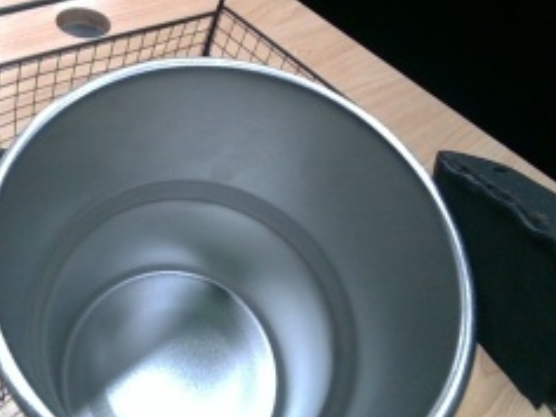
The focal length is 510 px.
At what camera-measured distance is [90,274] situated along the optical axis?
107 mm

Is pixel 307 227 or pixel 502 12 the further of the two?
pixel 502 12

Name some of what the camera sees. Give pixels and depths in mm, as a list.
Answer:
- cup (222,281): 126 mm

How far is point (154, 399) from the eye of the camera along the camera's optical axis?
0.11m

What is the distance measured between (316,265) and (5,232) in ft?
0.21

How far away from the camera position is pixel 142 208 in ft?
0.36

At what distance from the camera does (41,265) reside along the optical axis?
0.292 feet

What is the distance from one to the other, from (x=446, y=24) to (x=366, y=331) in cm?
117.2

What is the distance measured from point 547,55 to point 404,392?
3.599ft

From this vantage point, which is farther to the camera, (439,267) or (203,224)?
(203,224)

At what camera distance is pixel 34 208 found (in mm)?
82

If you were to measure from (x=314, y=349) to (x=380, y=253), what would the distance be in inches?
1.06

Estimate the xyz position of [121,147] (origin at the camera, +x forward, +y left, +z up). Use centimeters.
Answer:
(9.4, 3.0, 1.2)

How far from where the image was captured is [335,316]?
108mm

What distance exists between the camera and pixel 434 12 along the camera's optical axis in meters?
1.15

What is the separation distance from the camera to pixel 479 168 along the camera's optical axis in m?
0.10

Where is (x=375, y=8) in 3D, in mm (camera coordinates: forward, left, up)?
(1253, -228, 479)
